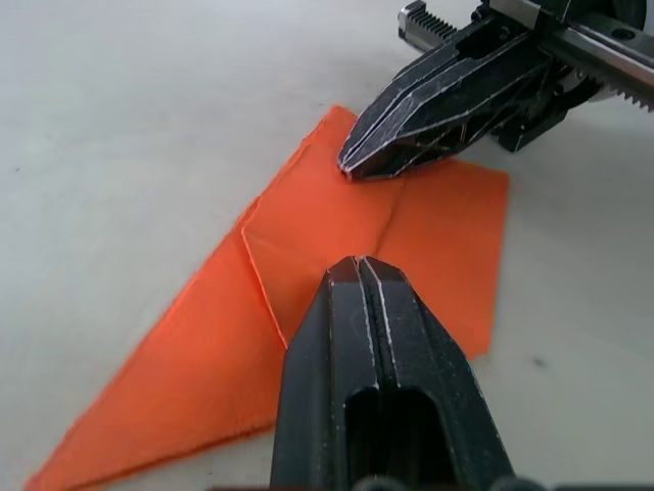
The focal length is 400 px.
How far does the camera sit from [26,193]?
12.5 centimetres

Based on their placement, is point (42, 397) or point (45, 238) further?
point (45, 238)

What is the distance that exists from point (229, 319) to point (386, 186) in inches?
2.81

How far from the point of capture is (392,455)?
0.060 metres

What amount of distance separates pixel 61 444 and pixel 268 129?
121mm

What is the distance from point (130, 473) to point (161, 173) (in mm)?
94

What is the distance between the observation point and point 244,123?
0.162 meters

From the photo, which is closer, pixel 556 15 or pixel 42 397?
pixel 42 397

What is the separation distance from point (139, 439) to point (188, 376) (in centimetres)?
1.5

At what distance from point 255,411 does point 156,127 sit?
11.8 cm

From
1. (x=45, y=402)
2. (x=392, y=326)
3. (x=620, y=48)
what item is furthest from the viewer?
(x=620, y=48)

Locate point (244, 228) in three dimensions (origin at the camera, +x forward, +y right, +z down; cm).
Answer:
(12.1, -2.5, -0.5)

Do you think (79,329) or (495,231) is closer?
(79,329)

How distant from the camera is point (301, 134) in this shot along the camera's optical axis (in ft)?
0.523

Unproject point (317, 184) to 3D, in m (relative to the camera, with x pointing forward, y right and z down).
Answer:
(0.138, -0.003, -0.020)

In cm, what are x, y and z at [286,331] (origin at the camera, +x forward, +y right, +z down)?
(9.6, -1.0, 2.1)

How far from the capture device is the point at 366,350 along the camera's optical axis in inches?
2.40

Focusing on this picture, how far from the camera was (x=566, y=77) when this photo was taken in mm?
138

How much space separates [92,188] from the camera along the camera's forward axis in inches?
5.14

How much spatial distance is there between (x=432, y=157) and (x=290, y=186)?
50 mm

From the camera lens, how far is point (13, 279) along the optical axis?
106 mm

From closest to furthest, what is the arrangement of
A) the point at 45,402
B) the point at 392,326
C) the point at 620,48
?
the point at 392,326 → the point at 45,402 → the point at 620,48

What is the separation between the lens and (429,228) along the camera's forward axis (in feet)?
0.435
